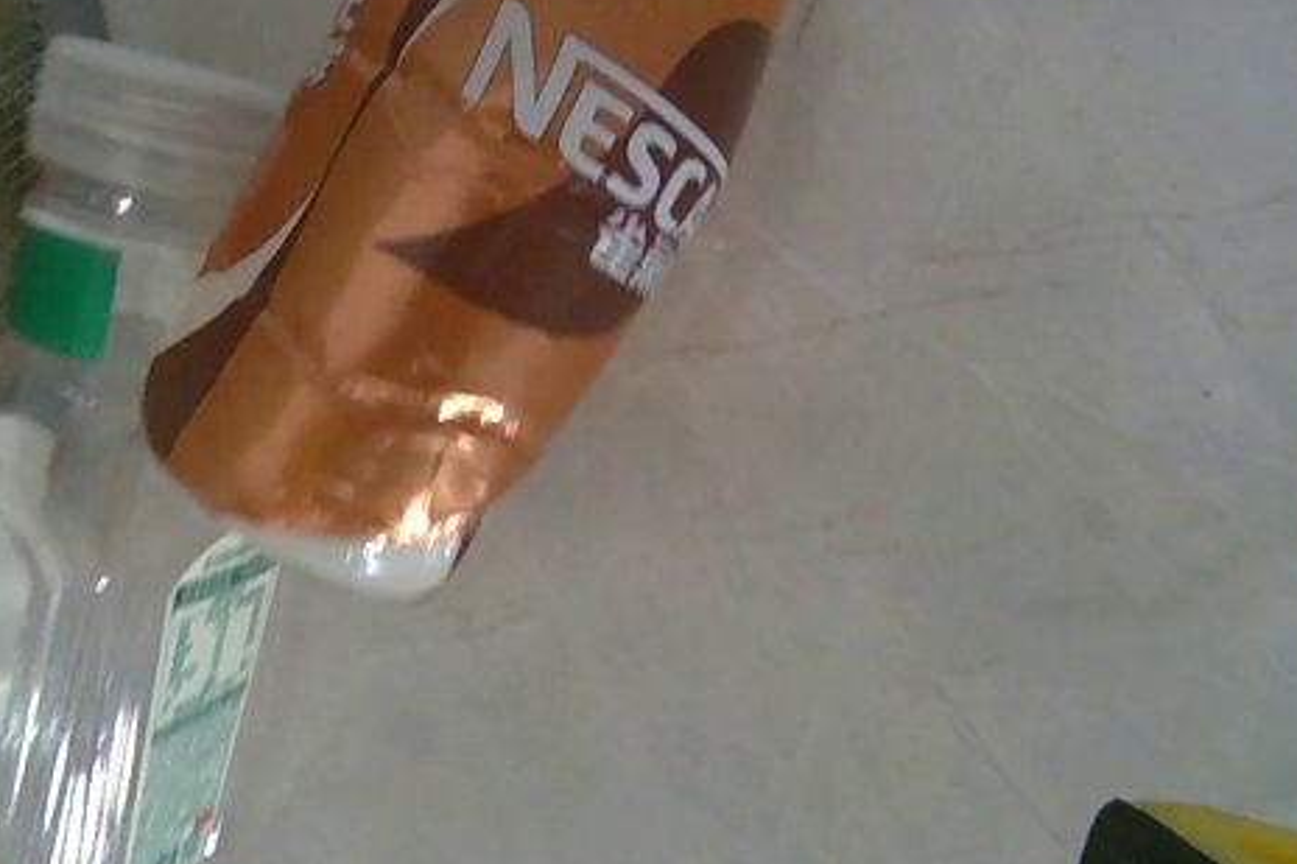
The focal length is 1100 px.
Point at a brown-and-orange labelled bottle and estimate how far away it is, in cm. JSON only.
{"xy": [501, 155], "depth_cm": 12.9}
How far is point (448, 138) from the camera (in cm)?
12.9
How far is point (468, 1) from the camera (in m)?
0.129
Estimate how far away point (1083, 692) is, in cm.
16.6
